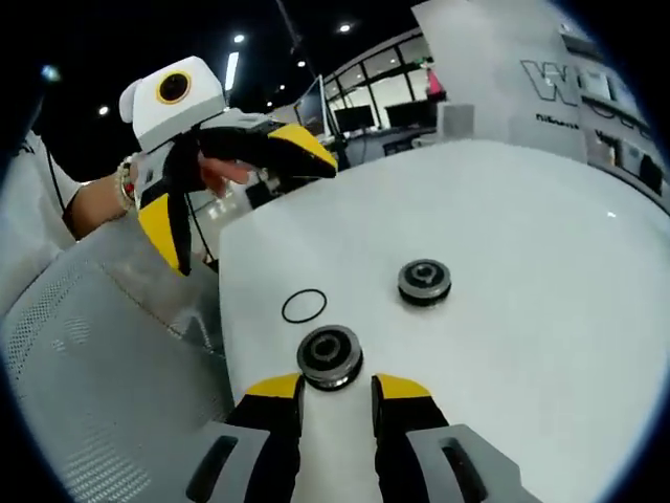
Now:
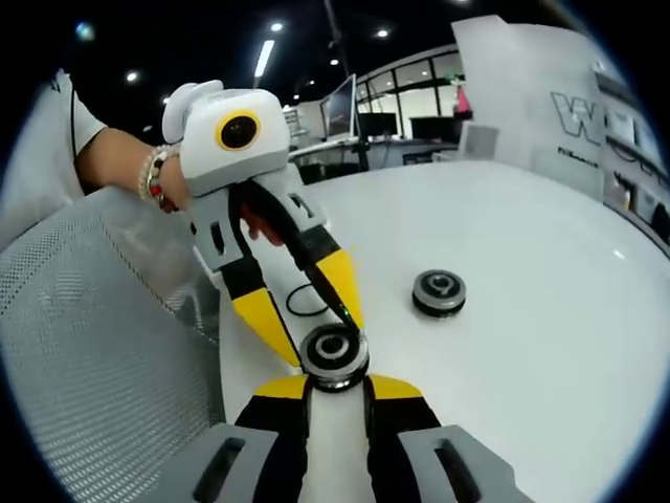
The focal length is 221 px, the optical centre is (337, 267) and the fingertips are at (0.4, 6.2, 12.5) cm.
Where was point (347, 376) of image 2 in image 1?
[342, 375]
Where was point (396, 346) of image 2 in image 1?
[387, 340]
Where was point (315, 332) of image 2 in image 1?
[310, 336]
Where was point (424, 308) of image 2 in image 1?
[411, 299]
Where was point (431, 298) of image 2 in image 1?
[416, 288]
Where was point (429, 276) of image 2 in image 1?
[413, 267]
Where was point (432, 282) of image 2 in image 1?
[416, 273]
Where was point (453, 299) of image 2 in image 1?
[439, 286]
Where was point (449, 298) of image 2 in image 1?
[434, 286]
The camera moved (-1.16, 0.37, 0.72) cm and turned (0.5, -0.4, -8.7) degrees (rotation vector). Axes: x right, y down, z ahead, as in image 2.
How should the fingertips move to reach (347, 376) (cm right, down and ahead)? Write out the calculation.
Match in image 1: (342, 375)
Lens distortion: too large to triangulate
Depth ≈ 10.9 cm
Right of the camera ≈ 0.5 cm
Down from the camera ≈ 5.9 cm
From the fingertips = (right, down, depth) - fingertips = (0.5, 5.9, 10.9) - (0.4, 6.2, 12.5) = (0.1, -0.3, -1.6) cm
Between the fingers? yes
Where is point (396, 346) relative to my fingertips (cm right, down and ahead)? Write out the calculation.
Match in image 1: (387, 340)
Lens distortion: too large to triangulate
Depth ≈ 13.7 cm
Right of the camera ≈ 3.9 cm
Down from the camera ≈ 5.2 cm
From the fingertips = (right, down, depth) - fingertips = (3.9, 5.2, 13.7) - (0.4, 6.2, 12.5) = (3.5, -1.0, 1.2) cm
Between the fingers? maybe
